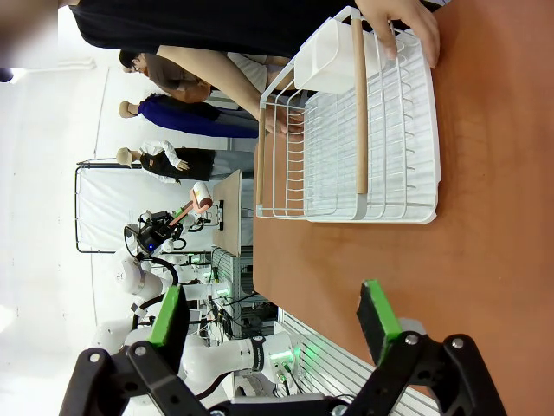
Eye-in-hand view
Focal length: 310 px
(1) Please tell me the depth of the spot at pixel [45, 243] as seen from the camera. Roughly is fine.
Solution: The camera is 265 centimetres from the spot at pixel [45, 243].
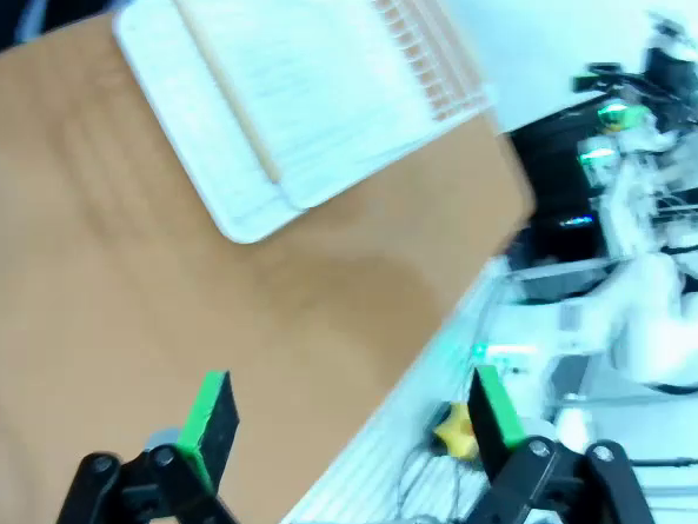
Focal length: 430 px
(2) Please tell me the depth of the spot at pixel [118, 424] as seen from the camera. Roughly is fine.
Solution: The camera is 33 centimetres from the spot at pixel [118, 424].
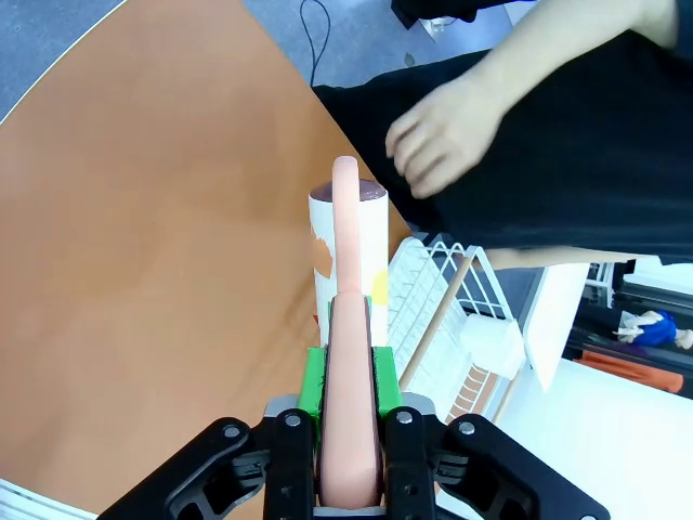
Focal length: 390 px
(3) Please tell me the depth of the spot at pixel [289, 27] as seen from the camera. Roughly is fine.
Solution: The camera is 130 centimetres from the spot at pixel [289, 27].
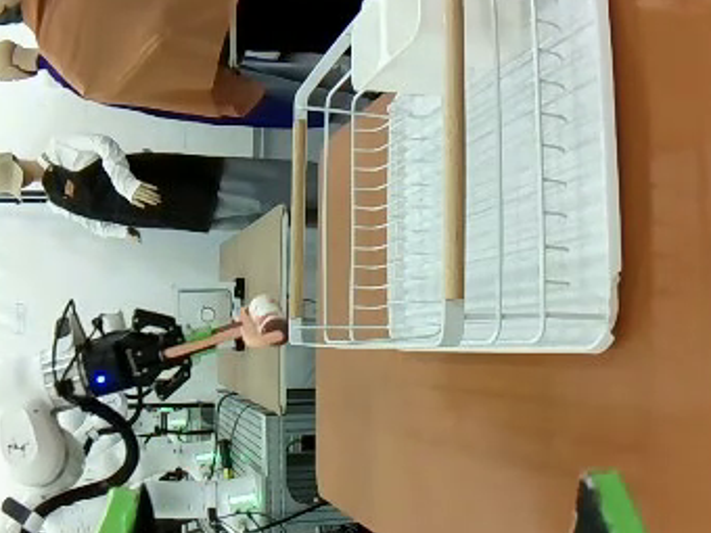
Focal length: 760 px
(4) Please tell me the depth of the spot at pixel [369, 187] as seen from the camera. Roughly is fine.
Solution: The camera is 107 centimetres from the spot at pixel [369, 187].
